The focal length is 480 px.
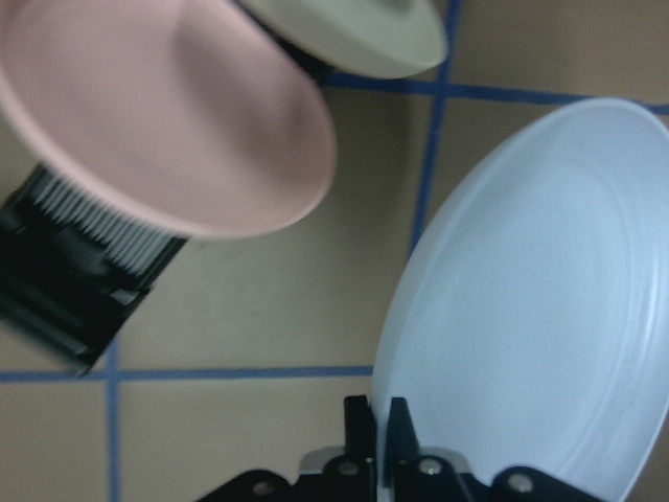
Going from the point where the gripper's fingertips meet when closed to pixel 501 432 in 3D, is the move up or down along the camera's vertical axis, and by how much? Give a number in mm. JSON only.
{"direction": "down", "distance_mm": 24}

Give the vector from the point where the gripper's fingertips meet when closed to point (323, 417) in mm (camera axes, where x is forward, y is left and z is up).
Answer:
(274, 25, -90)

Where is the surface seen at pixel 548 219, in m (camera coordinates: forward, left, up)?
(0.202, -0.088, 0.014)

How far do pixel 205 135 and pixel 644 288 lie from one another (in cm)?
25.6

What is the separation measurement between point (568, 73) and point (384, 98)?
15.9 cm

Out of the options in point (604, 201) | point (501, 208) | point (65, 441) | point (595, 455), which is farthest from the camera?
point (65, 441)

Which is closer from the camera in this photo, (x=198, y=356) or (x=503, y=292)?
(x=503, y=292)

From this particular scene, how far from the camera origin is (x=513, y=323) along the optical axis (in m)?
0.211

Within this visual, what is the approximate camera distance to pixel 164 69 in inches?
11.43

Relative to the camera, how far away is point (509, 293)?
20.5cm

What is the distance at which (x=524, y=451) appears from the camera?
23.1 centimetres

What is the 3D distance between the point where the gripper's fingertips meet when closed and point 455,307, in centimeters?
5.8

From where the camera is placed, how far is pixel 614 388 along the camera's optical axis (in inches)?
9.61

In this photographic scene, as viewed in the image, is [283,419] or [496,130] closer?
[496,130]

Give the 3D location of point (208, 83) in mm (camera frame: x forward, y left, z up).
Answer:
(309, 82, 108)

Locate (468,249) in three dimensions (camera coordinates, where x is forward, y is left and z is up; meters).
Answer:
(0.185, -0.050, 0.001)

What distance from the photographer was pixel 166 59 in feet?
0.960

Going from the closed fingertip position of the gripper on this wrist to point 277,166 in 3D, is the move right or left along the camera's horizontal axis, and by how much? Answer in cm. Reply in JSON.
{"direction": "left", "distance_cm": 5.1}

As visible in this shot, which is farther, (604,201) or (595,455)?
(595,455)

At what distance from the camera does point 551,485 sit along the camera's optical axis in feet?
0.341

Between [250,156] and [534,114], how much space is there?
0.244 m

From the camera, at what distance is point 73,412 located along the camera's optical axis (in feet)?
1.272

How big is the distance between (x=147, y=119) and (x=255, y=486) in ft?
0.750

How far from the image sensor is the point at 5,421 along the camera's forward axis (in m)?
0.378

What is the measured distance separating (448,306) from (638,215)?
4.16 inches

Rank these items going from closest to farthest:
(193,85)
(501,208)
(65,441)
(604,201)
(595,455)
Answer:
(501,208), (604,201), (595,455), (193,85), (65,441)

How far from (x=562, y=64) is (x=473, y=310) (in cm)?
29.8
